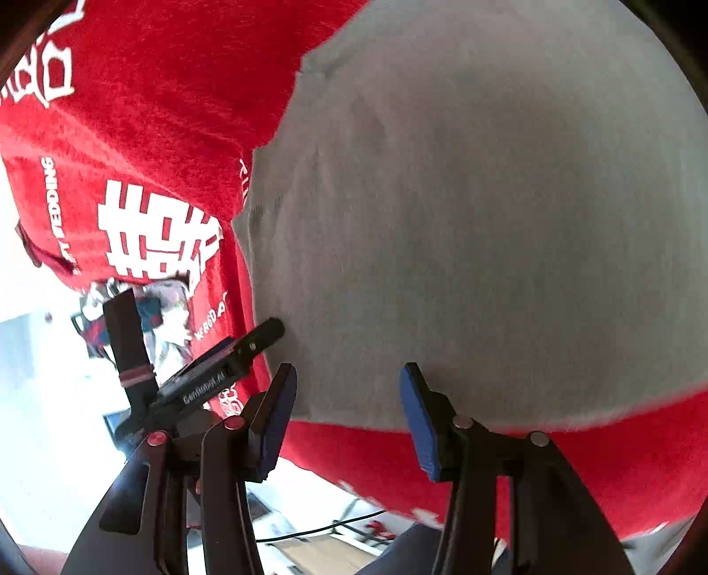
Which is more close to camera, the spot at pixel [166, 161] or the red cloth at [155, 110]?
red cloth at [155, 110]
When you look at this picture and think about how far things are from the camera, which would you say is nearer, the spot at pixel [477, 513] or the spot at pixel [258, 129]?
spot at pixel [477, 513]
